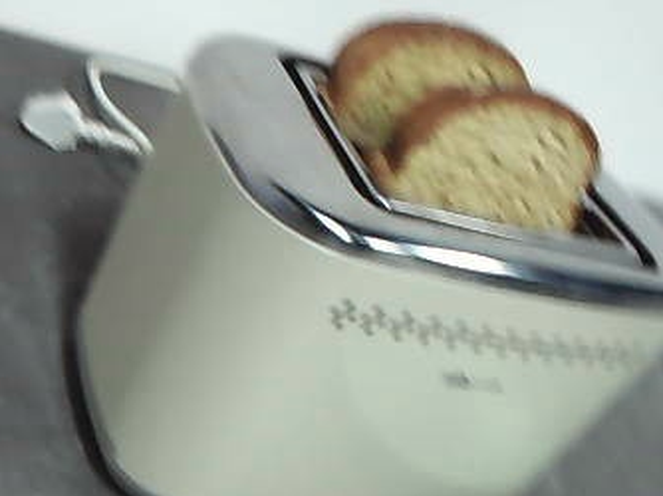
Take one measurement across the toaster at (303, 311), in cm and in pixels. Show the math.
Actual span ≈ 25.1 cm
Edge pixels: (111, 234), (588, 426)
Span in the image = √((588 - 111)² + (426 - 234)²) = 514 px
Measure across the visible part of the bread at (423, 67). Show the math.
Actual span ≈ 7.7 cm
Edge pixels: (332, 105), (490, 40)
Span in the image = √((490 - 332)² + (105 - 40)²) = 171 px
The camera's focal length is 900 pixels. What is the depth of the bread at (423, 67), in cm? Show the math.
Distance from the camera = focal length · actual span / span in the image = 900 · 7.7 / 171 = 40.5 cm
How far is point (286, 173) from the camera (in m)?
0.317
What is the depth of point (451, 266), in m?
0.331
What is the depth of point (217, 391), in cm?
35.8
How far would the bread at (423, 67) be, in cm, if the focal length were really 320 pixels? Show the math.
Distance from the camera = focal length · actual span / span in the image = 320 · 7.7 / 171 = 14.4 cm
